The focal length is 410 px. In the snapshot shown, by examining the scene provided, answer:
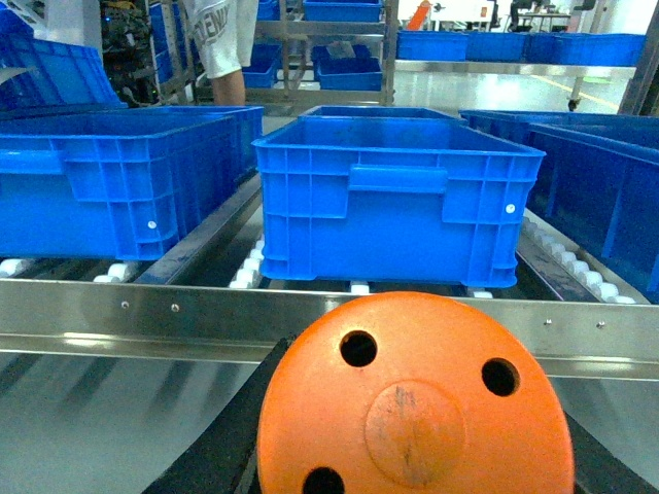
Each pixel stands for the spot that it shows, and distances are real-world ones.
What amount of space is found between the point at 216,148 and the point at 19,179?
0.33m

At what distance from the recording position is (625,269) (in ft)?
1.75

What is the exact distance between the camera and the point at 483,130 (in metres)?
1.04

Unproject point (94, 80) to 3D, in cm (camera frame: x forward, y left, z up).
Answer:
(116.8, 69.1, 50.0)

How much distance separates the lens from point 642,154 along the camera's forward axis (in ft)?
1.64

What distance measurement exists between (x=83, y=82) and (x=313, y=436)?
4.458ft

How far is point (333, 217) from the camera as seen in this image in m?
0.47

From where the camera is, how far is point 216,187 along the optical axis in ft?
2.49

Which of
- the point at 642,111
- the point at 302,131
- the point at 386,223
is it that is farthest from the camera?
the point at 642,111

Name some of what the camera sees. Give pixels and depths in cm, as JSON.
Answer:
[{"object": "orange cap", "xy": [412, 413], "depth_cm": 6.6}]

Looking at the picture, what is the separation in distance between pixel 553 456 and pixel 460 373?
0.02 metres

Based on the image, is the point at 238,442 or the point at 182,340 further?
the point at 182,340

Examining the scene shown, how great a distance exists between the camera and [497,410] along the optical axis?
2.62 inches

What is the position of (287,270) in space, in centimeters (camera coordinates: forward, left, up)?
(49.6, 5.9, -1.7)

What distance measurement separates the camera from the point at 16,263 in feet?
1.79

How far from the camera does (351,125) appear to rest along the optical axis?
32.60 inches

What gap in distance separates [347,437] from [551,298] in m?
0.47

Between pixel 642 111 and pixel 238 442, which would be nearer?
pixel 238 442
